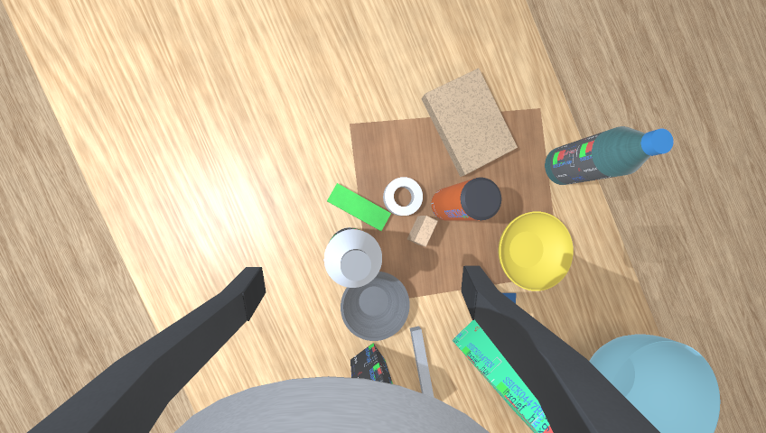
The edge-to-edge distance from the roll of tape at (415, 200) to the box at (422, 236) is 1 centimeter.
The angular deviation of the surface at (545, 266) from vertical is 61°.
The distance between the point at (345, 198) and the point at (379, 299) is 17 centimeters.
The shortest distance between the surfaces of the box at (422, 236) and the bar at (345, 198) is 4 centimeters.
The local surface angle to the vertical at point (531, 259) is 90°.
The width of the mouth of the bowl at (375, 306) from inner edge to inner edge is 9 centimeters.
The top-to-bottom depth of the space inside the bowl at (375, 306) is 3 centimeters.
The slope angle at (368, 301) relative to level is 0°.
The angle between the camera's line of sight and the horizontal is 82°.
